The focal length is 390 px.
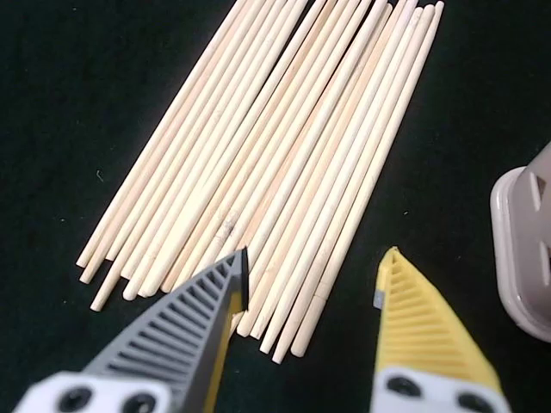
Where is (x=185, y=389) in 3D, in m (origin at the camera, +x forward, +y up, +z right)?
(0.077, -0.037, -0.016)

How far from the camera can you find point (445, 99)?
18.8cm

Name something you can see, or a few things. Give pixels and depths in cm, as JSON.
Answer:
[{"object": "basket", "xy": [525, 249], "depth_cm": 14.6}, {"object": "chopsticks", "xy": [284, 164], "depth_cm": 18.0}]

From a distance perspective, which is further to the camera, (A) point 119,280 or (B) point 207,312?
(A) point 119,280

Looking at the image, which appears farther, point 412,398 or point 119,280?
point 119,280

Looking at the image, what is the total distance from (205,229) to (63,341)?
0.074 meters

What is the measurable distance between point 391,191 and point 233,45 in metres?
0.113

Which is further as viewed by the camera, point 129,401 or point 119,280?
point 119,280

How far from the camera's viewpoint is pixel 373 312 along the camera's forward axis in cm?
15.6

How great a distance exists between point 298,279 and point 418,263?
5.0 cm

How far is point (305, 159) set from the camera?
18.0 cm

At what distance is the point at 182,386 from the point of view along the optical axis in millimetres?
78

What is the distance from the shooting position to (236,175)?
18.1 cm

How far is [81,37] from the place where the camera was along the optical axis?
22.5 centimetres

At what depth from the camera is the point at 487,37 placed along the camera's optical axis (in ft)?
0.652

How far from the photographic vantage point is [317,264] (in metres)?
0.162

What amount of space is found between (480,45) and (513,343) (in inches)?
5.61

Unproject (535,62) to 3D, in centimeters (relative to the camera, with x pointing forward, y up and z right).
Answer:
(19.1, 6.8, 13.2)
